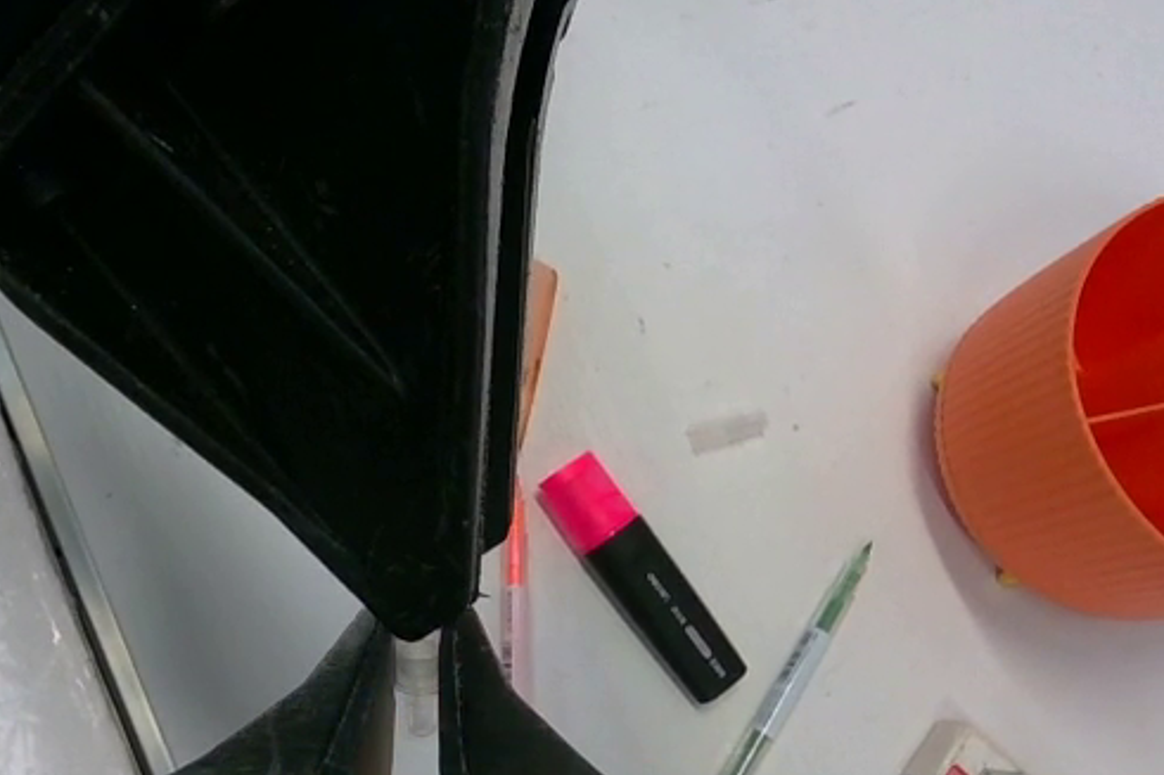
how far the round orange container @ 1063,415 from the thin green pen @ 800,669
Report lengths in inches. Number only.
5.1
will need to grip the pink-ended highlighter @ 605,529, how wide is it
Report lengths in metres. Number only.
0.026
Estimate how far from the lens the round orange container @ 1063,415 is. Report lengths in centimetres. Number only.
30.9
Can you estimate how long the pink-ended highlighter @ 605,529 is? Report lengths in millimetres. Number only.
103
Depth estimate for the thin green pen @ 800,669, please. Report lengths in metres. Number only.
0.363
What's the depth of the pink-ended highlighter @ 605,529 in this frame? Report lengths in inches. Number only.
13.9
